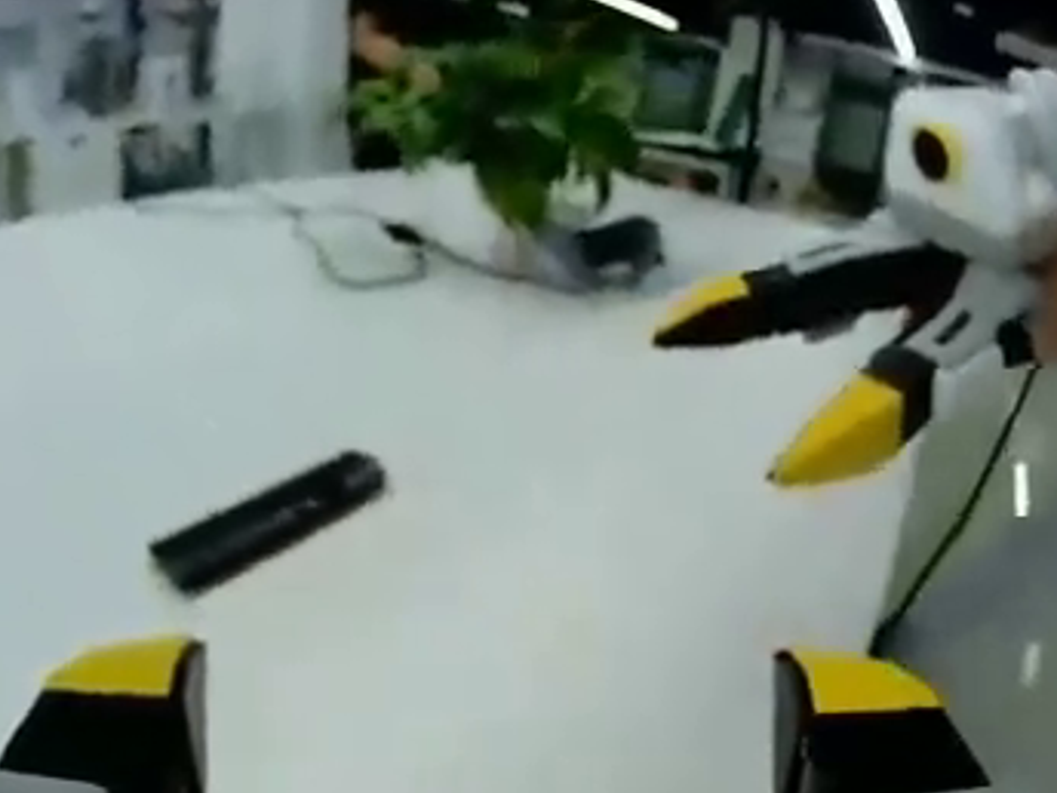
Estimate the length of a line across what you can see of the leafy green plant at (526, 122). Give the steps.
Actual size ~ 32.9 cm
Edge pixels: (357, 122), (631, 122)
Apparent size = 631 - 357 = 274 px
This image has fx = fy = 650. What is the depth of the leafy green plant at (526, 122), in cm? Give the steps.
Depth = focal length * actual size / apparent size = 650 * 32.9 / 274 = 78.0 cm
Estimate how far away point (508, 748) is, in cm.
22.6
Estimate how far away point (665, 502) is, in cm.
39.9
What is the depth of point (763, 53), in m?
1.834
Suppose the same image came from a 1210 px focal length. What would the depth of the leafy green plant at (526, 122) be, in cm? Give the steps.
Depth = focal length * actual size / apparent size = 1210 * 32.9 / 274 = 145.3 cm
